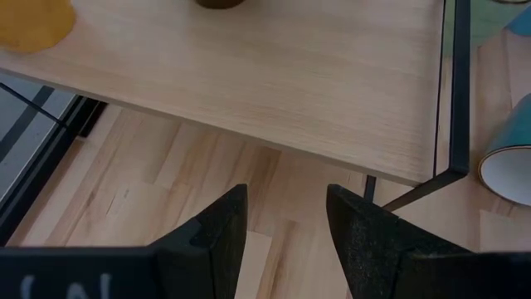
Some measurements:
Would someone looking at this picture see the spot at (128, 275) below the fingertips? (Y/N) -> Y.
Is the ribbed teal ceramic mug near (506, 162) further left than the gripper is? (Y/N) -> N
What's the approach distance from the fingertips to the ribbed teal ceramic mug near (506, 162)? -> Something like 18.4 cm.
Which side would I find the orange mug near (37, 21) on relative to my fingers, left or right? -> Should be left.
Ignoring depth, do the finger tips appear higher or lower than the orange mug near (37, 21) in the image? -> The finger tips are lower in the image.
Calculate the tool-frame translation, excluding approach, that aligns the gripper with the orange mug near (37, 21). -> Go 20.0 cm left and 8.2 cm up.
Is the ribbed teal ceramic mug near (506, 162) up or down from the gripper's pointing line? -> Shift down.
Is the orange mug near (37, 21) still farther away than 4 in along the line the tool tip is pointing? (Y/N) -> Y
